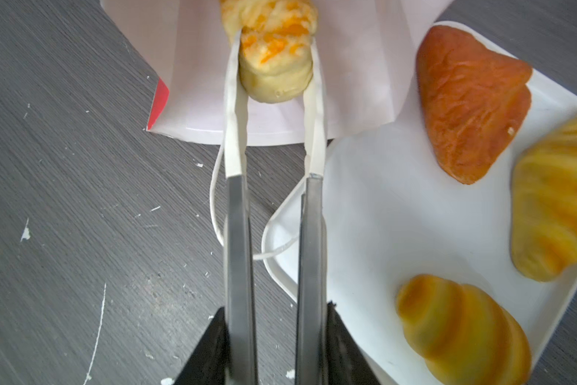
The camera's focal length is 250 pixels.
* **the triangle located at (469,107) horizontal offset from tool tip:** 0.16 m to the right
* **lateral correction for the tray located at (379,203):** Right
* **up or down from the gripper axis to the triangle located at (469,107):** Up
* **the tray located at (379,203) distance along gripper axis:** 0.13 m
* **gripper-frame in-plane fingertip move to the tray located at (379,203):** 0.10 m to the right / 0.04 m down
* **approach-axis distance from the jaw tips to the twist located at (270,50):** 0.07 m
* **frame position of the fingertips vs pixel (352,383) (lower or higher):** Higher
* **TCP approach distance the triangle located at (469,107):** 0.14 m
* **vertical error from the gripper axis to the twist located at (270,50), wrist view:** 0.08 m up
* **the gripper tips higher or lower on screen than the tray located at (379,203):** Lower
